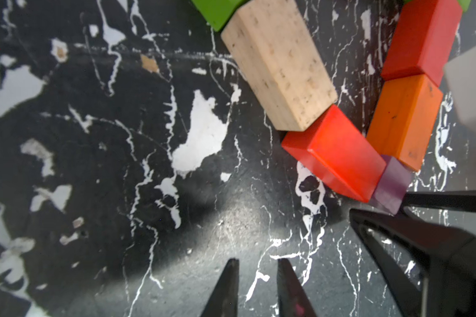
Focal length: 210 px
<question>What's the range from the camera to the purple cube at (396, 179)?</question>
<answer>Approximately 13.8 centimeters</answer>
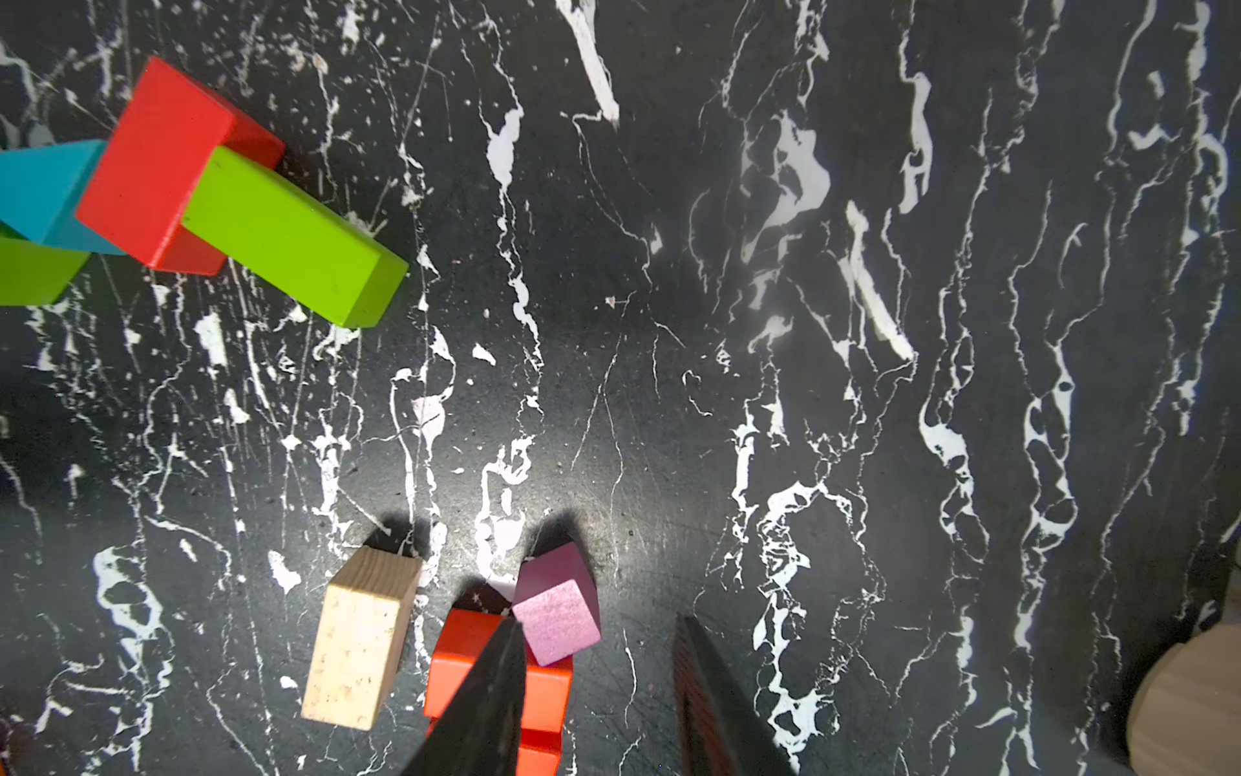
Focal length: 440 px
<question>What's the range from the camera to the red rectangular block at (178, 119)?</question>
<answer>Approximately 14.4 centimeters</answer>
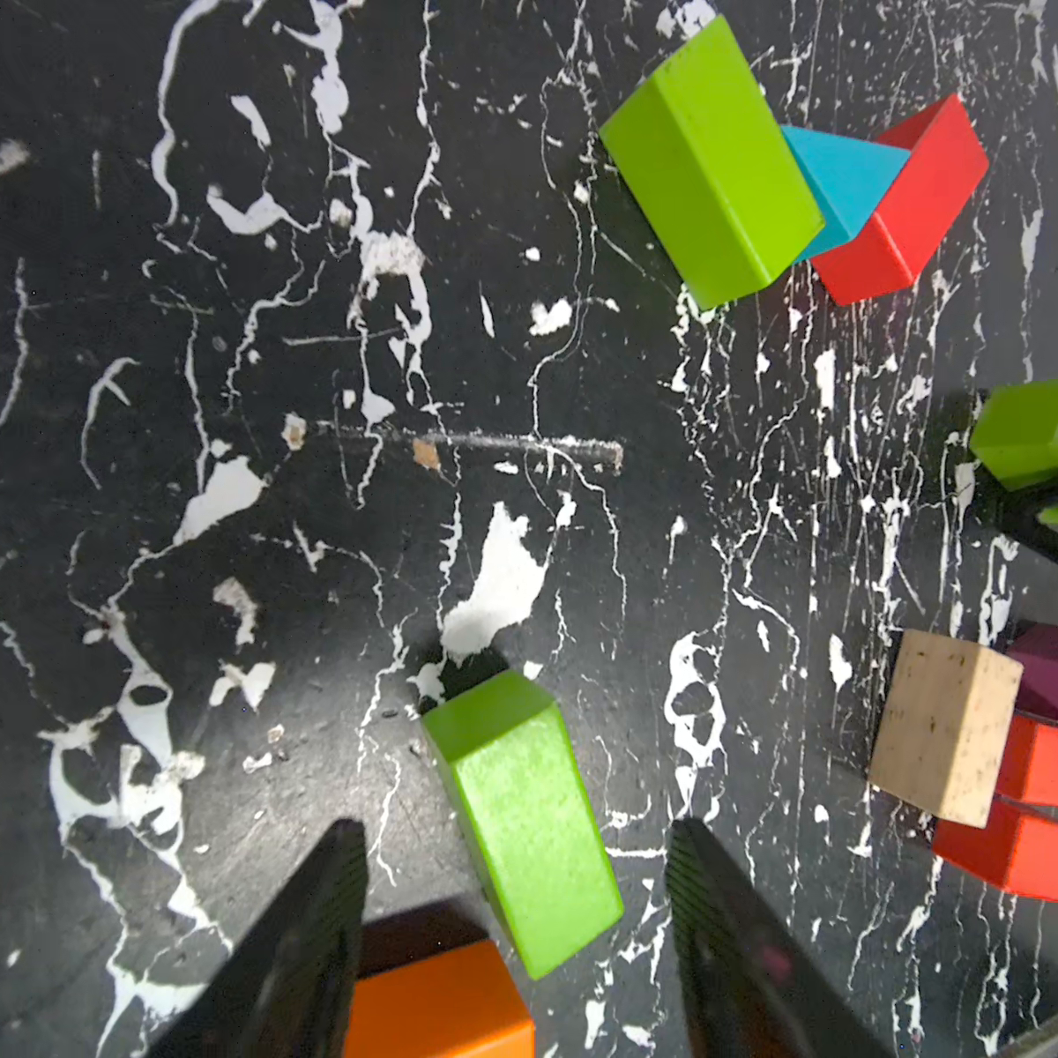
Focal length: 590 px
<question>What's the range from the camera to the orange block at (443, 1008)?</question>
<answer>Approximately 14.7 centimeters</answer>
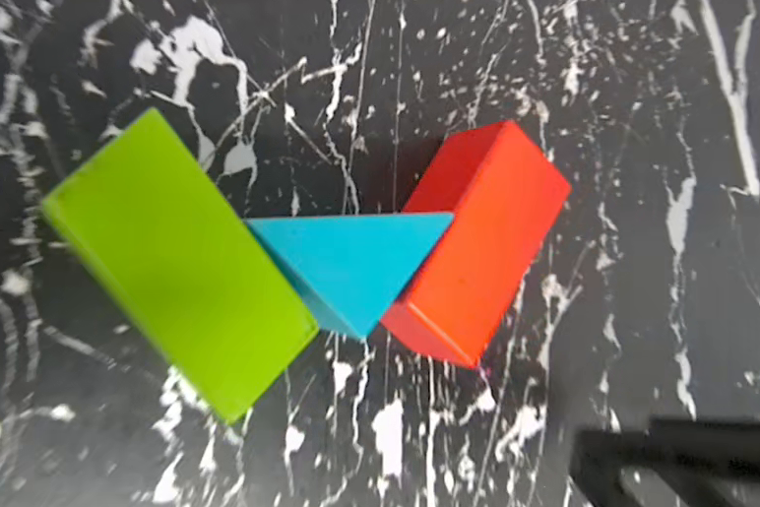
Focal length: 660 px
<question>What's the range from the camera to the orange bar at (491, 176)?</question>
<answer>Approximately 17.2 centimeters</answer>
